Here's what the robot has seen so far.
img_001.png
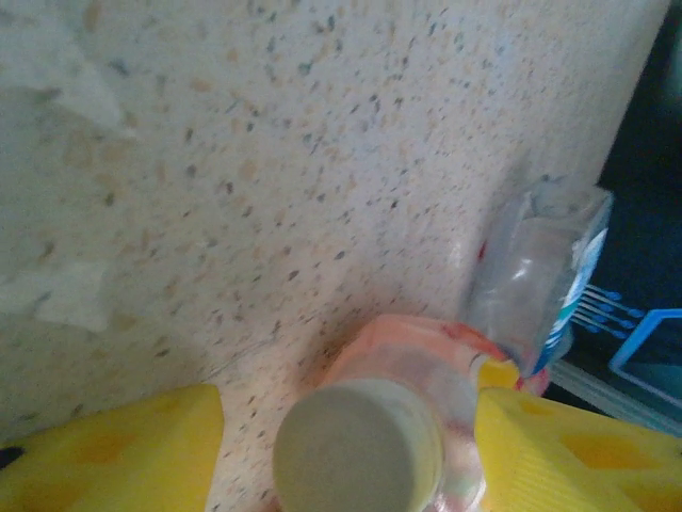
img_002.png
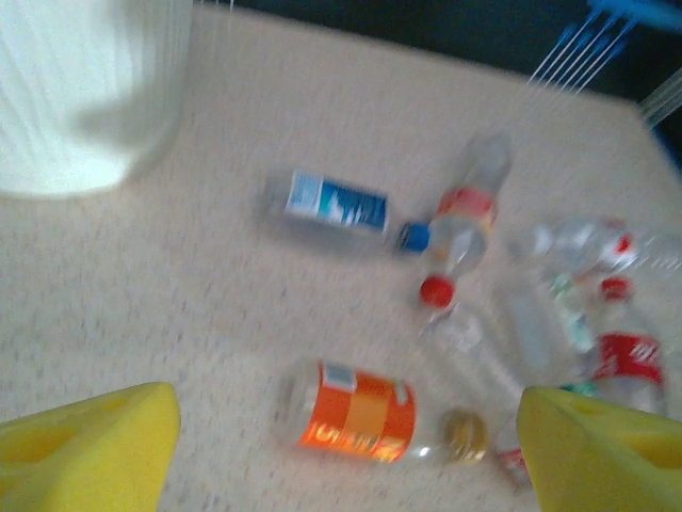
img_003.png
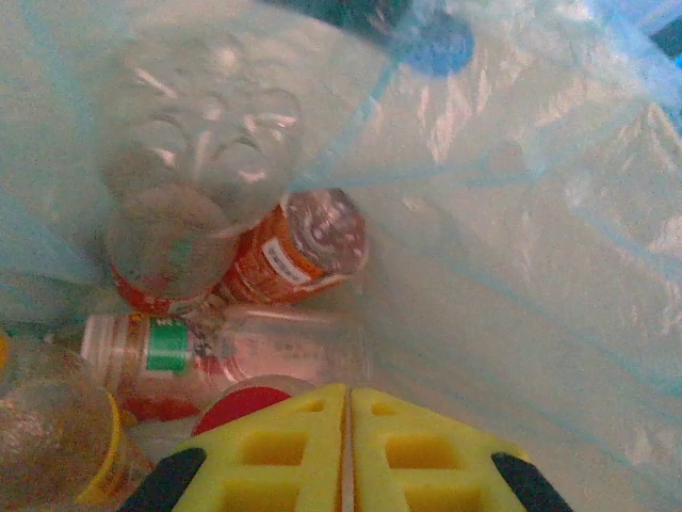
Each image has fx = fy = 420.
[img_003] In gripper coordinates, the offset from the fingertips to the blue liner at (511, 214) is 7 centimetres right, 1 centimetre up and 10 centimetres forward.
